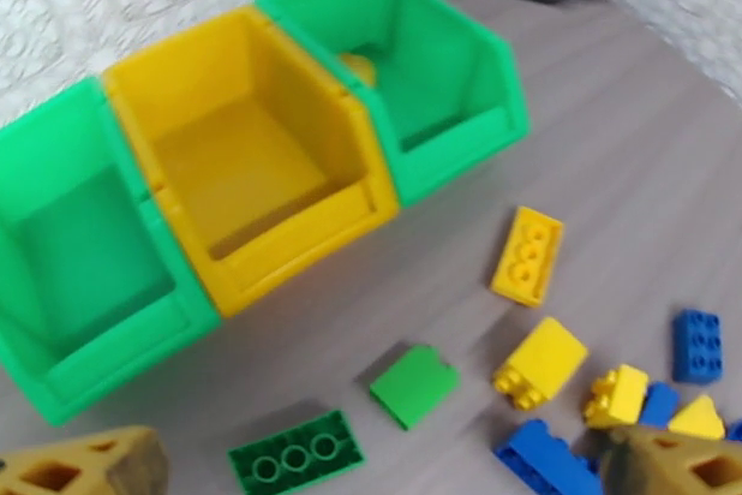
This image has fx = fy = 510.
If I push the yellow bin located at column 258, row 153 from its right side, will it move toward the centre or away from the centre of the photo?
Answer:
away from the centre
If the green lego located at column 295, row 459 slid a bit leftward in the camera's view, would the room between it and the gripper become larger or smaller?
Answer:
larger
